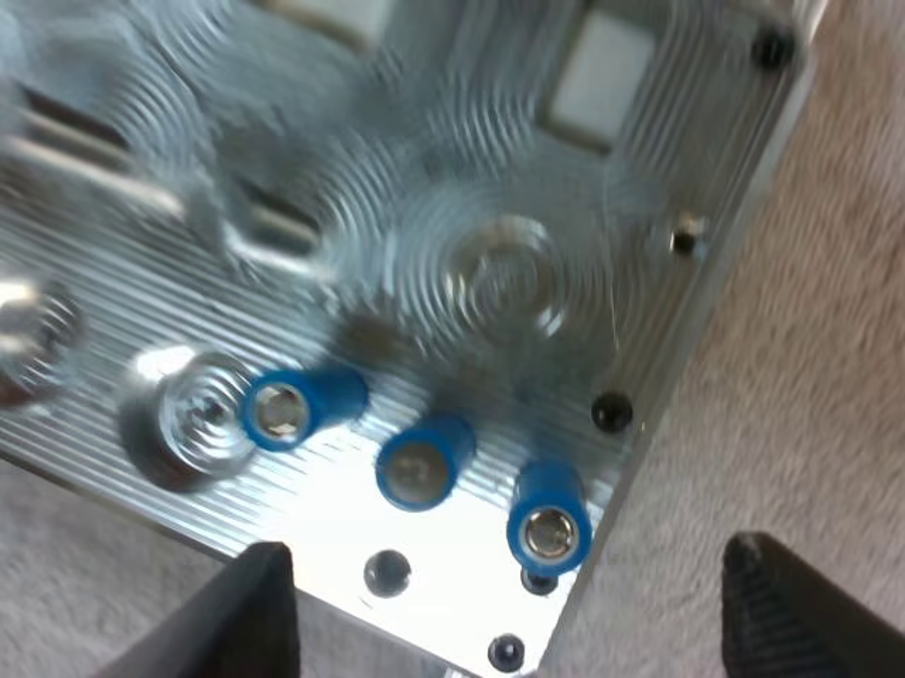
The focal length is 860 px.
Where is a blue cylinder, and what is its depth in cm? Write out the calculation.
Location: (422, 459)
Edges: (392, 438), (456, 480)
Size in pixels = sqrt((456 - 392)^2 + (480 - 438)^2) = 77 px
Actual size ≈ 1.6 cm
Depth = focal length * actual size / size in pixels = 860 * 1.6 / 77 = 17.9 cm
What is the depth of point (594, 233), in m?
0.223
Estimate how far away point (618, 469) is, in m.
0.227
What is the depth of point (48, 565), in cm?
29.9
